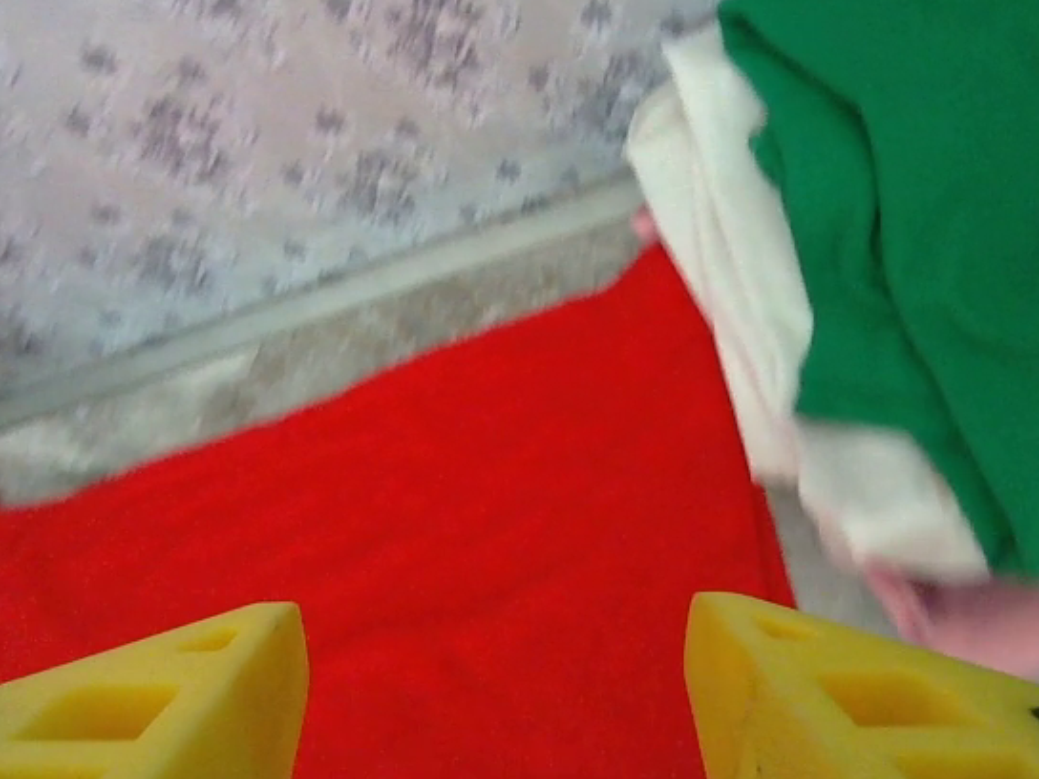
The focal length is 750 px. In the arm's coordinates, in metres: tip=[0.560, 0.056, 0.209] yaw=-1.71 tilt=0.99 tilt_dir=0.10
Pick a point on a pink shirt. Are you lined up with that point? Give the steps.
Pink shirt: at (1001, 619)
Where the gripper would land if lowered straight down: (686, 713)
Offset right in the picture ~ 0.094 m
Offset up in the picture ~ 0.019 m
Picture right, in the arm's axes = (cos(yaw), sin(yaw)) = (cos(-1.71), sin(-1.71)) = (-0.139, -0.990)
Picture up, in the arm's axes = (-sin(yaw), cos(yaw)) = (0.990, -0.139)
Move = offset right * picture right + offset up * picture up = 0.094 * (-0.139, -0.990) + 0.019 * (0.990, -0.139) = (0.006, -0.096) m
Goal = tip + move = (0.560, 0.056) + (0.006, -0.096) = (0.566, -0.040) m
Length of the move = sqrt(0.006**2 + (-0.096)**2) = 0.096 m
Lined up (within 0.02 m)? 0.096 >= 0.02, so no
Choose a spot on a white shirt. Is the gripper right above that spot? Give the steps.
White shirt: at (734, 275)
Where the gripper would land if lowered straight down: (686, 713)
Offset right in the picture ~ 0.041 m
Offset up in the picture ~ 0.136 m
Picture right, in the arm's axes = (cos(yaw), sin(yaw)) = (cos(-1.71), sin(-1.71)) = (-0.139, -0.990)
Picture up, in the arm's axes = (-sin(yaw), cos(yaw)) = (0.990, -0.139)
Move = offset right * picture right + offset up * picture up = 0.041 * (-0.139, -0.990) + 0.136 * (0.990, -0.139) = (0.129, -0.059) m
Goal = tip + move = (0.560, 0.056) + (0.129, -0.059) = (0.689, -0.003) m
Length of the move = sqrt(0.129**2 + (-0.059)**2) = 0.142 m
Lined up (within 0.02 m)? 0.142 >= 0.02, so no
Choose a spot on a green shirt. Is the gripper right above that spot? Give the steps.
Green shirt: at (944, 180)
Where the gripper would land if lowered straight down: (686, 713)
Offset right in the picture ~ 0.096 m
Offset up in the picture ~ 0.120 m
Picture right, in the arm's axes = (cos(yaw), sin(yaw)) = (cos(-1.71), sin(-1.71)) = (-0.139, -0.990)
Picture up, in the arm's axes = (-sin(yaw), cos(yaw)) = (0.990, -0.139)
Move = offset right * picture right + offset up * picture up = 0.096 * (-0.139, -0.990) + 0.120 * (0.990, -0.139) = (0.105, -0.112) m
Goal = tip + move = (0.560, 0.056) + (0.105, -0.112) = (0.665, -0.056) m
Length of the move = sqrt(0.105**2 + (-0.112)**2) = 0.154 m
Lined up (within 0.02 m)? 0.154 >= 0.02, so no
